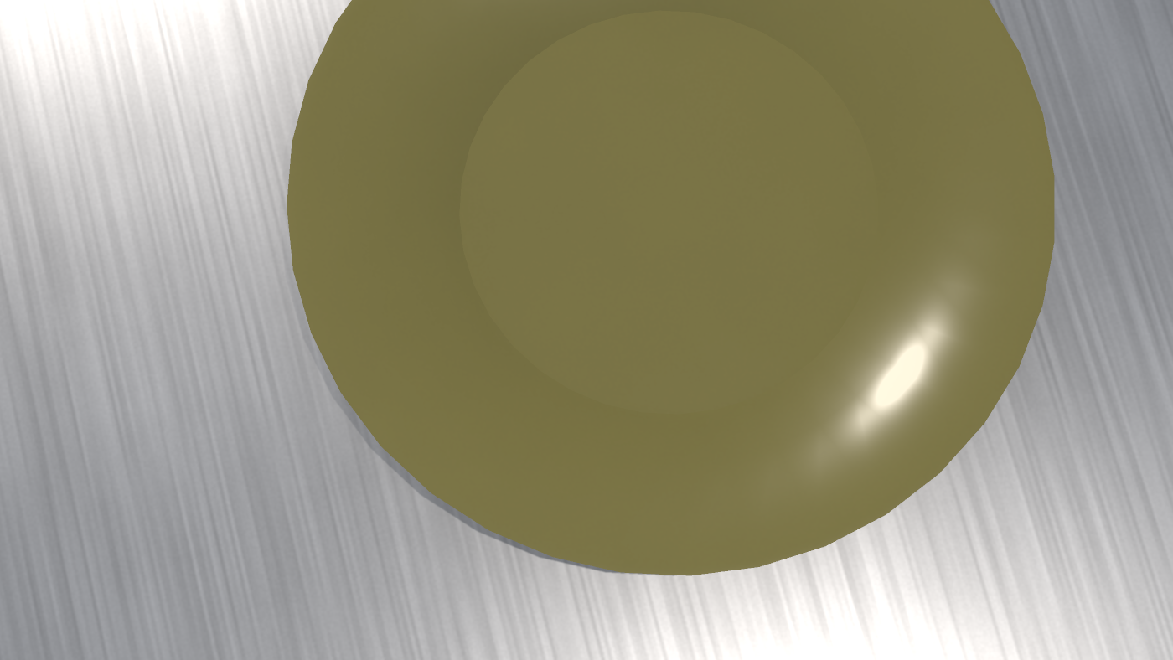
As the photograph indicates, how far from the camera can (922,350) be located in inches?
16.42

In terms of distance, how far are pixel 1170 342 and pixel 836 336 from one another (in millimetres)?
68

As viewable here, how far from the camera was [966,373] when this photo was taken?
0.41m

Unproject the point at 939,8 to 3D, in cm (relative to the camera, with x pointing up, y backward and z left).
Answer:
(6.5, -43.0, -7.2)

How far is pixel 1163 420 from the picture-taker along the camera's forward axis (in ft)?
1.40

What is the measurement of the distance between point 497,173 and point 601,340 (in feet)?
0.13

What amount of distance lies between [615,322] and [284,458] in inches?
2.82

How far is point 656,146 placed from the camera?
434 mm

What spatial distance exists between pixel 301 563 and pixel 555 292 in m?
0.07

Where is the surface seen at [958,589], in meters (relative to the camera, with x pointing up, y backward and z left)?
(-0.051, -0.418, -0.073)

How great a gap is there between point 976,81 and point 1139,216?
0.147 feet

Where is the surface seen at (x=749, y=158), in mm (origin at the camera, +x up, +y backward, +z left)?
(35, -433, -33)

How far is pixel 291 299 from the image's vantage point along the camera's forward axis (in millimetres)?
431

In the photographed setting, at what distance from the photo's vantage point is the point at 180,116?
440 millimetres

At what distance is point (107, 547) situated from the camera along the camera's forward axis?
1.379ft

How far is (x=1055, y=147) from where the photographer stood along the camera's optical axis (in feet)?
1.44

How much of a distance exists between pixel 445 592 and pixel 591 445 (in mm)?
41

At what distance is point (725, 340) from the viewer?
42.5 cm
